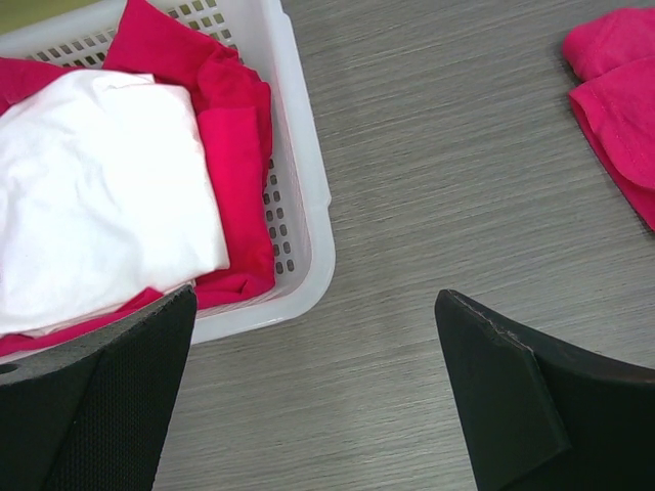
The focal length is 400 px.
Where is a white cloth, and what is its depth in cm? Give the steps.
Pixel: (110, 212)
Endpoints: (62, 76), (117, 307)
Size in the image = sqrt((117 - 62)^2 + (307 - 76)^2) = 237 px
True size: about 18.9 cm
Distance from the camera = focal length * true size / size in the image = 400 * 18.9 / 237 = 31.9 cm
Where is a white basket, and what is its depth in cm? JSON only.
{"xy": [76, 38], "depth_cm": 32.4}
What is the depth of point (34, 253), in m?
0.322
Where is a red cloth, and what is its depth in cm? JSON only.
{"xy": [230, 97], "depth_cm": 32.7}
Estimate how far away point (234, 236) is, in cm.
31.4
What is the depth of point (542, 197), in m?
0.322
